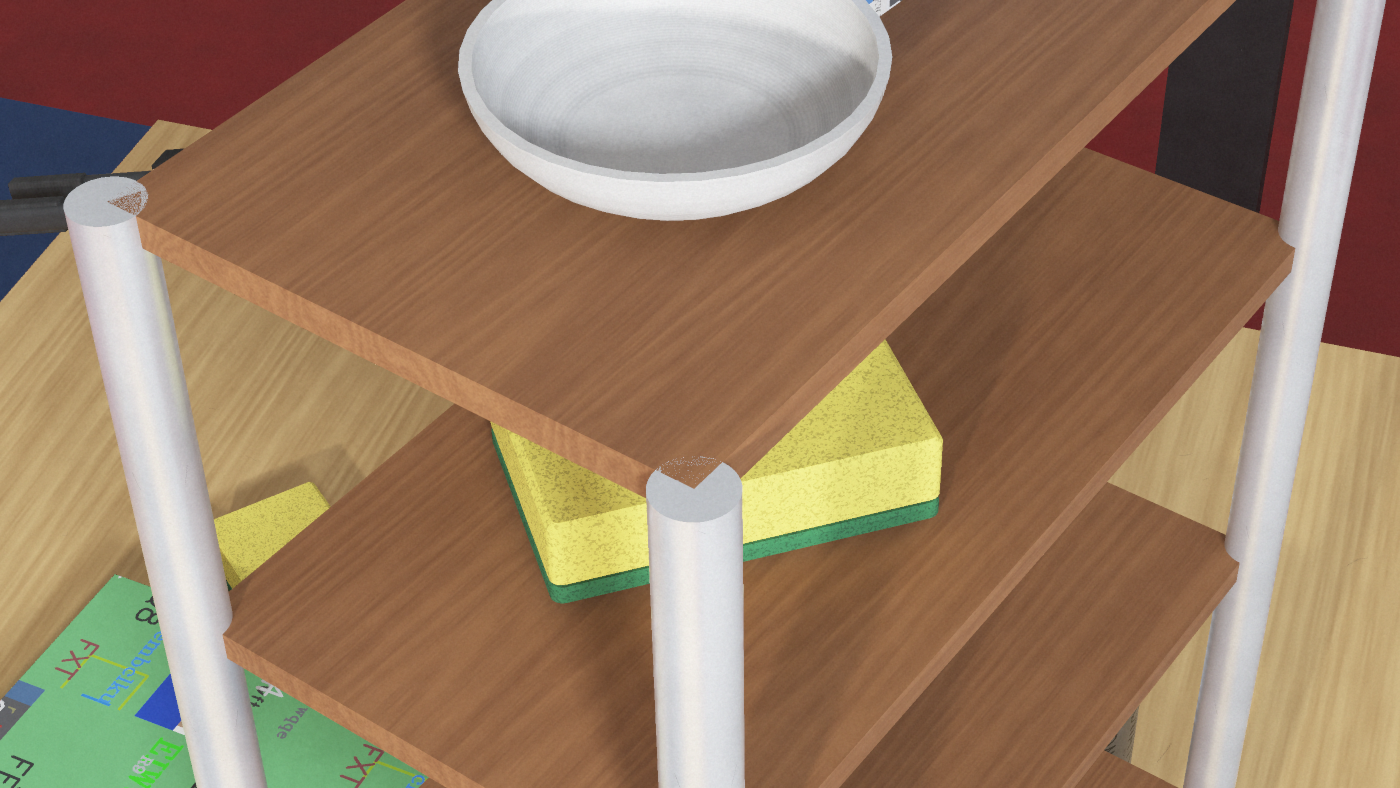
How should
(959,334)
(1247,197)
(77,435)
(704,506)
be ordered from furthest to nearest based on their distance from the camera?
(1247,197), (77,435), (959,334), (704,506)

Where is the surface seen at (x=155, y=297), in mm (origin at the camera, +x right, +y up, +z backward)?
(-129, 23, -589)

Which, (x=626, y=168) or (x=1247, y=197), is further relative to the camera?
(x=1247, y=197)

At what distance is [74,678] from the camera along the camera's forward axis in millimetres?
1147

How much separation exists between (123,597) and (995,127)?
0.704 metres

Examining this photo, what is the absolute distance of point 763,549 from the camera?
0.679 meters

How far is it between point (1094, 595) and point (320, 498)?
0.532 metres

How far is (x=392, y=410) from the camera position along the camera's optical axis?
1379 millimetres

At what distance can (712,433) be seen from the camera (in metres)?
0.513

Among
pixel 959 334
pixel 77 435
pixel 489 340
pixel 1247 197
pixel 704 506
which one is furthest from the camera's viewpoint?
pixel 1247 197

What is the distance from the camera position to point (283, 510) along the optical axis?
1.272 meters

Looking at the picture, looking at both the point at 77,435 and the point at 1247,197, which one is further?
the point at 1247,197

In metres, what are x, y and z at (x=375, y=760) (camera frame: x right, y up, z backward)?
(-0.144, -0.163, -1.107)

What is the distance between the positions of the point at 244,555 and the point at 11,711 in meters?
0.157

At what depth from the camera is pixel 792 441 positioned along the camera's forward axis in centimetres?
67.5

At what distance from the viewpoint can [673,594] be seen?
1.667 feet

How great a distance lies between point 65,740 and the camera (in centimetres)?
111.9

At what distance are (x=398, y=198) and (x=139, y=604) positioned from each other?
25.72 inches

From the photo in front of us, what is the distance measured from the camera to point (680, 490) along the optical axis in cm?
50.0

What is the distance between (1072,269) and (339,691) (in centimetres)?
27.2

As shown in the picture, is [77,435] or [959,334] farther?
[77,435]

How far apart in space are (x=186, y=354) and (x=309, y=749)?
0.375m

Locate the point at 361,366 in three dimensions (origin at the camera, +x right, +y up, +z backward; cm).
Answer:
(-19.1, 1.6, -140.8)
